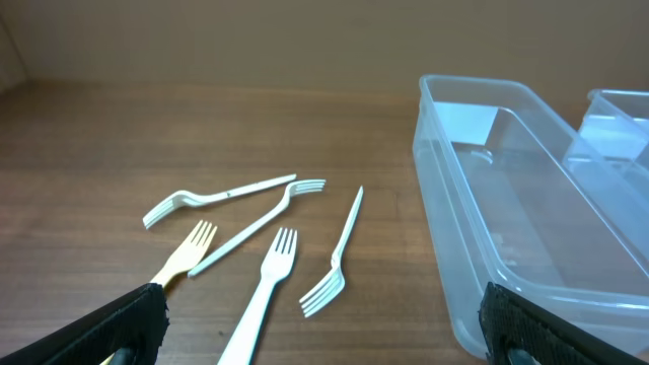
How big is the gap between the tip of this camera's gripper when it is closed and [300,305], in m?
0.180

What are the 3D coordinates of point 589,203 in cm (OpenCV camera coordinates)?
(22.6, 1.7, 27.9)

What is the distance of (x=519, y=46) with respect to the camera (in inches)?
21.59

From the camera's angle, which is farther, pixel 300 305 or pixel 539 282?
pixel 539 282

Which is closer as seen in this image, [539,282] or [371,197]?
[539,282]

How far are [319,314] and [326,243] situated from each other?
2.88 inches

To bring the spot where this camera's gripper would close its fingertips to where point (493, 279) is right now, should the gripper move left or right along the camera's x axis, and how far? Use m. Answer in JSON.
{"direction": "right", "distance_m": 0.095}

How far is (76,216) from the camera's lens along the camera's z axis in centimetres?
32.7

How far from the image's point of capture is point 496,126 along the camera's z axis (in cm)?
43.3

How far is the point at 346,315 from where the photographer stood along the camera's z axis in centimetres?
25.8

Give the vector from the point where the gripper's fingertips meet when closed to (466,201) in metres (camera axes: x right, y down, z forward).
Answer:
(0.098, -0.021, 0.131)

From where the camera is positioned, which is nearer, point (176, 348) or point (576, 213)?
point (176, 348)

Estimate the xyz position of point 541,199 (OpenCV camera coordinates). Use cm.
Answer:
(23.6, 1.7, 35.7)

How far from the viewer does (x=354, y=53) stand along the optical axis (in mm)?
562

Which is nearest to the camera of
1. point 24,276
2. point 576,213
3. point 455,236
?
point 455,236

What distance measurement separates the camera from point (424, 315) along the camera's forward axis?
0.853 ft

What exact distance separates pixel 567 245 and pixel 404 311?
0.180 m

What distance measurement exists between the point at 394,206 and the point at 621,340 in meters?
0.207

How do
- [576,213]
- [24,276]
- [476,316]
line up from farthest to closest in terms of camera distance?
[576,213] → [24,276] → [476,316]

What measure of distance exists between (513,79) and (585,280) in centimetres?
41.8

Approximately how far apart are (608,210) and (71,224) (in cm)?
48.1

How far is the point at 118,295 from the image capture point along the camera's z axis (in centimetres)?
26.1

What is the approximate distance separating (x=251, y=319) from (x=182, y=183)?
0.200 meters

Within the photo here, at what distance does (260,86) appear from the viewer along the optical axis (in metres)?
0.603

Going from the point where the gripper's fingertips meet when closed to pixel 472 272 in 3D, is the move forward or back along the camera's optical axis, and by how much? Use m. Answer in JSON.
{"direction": "forward", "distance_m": 0.123}

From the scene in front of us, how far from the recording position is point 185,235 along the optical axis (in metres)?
0.315

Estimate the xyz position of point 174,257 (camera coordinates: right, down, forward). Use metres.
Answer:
(-0.134, 0.065, 0.291)
